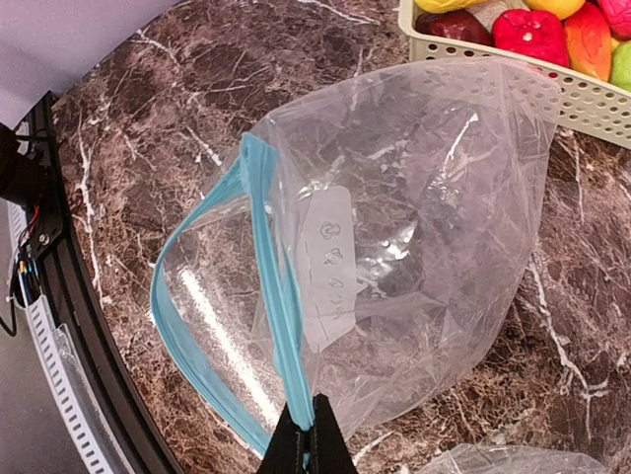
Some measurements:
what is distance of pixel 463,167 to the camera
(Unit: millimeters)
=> Approximately 266 mm.
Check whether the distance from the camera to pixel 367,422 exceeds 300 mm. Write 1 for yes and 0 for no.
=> 0
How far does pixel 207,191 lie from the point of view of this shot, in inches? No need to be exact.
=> I'd estimate 12 in.
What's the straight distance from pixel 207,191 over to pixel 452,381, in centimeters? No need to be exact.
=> approx 27 cm
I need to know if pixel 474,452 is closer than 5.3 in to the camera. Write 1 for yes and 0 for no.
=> 0
